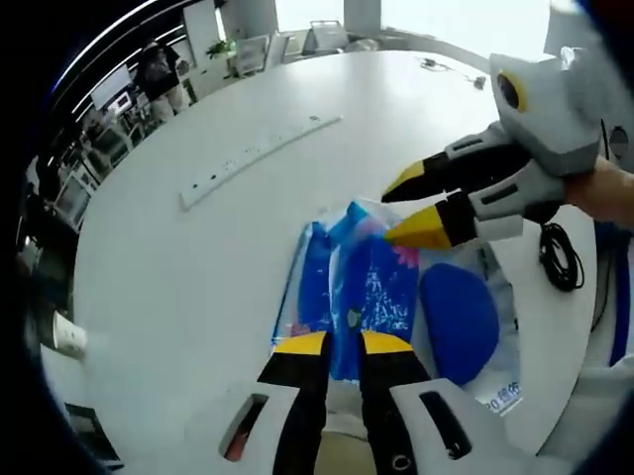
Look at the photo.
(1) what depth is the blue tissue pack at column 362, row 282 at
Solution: Approx. 15.5 cm
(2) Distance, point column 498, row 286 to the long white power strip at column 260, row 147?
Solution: Approx. 36.3 cm
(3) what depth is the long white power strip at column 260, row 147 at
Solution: Approx. 28.7 cm
